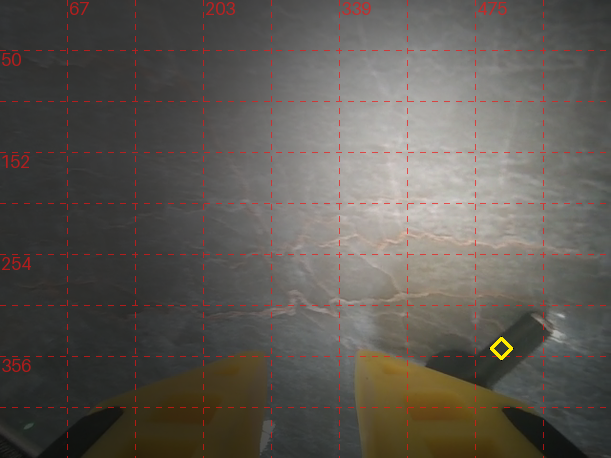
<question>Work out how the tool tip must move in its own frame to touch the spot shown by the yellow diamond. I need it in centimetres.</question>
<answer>It needs 4.1 centimetres right, 1.4 centimetres up and 0.9 centimetres back.</answer>
